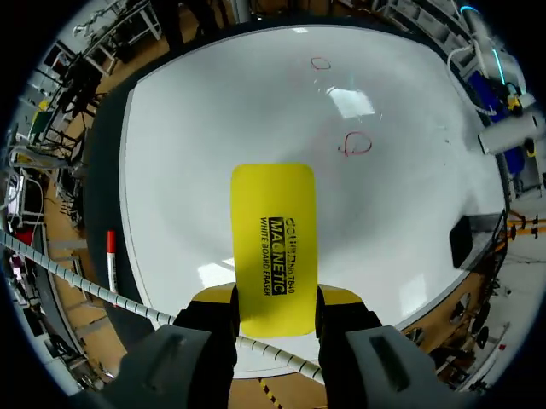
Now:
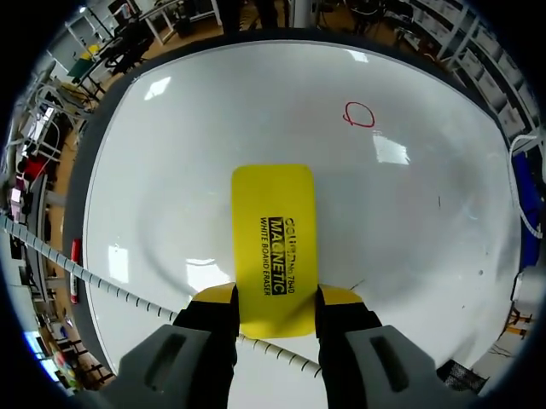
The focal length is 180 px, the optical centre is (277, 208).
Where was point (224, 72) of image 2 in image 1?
[223, 59]
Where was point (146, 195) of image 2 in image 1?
[196, 140]
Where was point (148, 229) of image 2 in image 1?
[207, 159]
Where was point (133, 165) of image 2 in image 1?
[173, 129]
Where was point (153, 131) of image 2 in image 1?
[183, 104]
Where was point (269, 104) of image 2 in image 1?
[266, 70]
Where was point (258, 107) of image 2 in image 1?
[260, 73]
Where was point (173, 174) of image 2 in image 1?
[217, 119]
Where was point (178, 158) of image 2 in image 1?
[217, 110]
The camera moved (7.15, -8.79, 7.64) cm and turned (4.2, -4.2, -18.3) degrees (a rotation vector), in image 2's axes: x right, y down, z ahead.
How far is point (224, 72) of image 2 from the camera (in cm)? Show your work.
Same point in image 1: (223, 59)
Lens distortion: too large to triangulate
Depth by eye ≈ 16.8 cm
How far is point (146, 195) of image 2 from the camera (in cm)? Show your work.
Same point in image 1: (196, 140)
Lens distortion: too large to triangulate
Depth by eye ≈ 14.5 cm
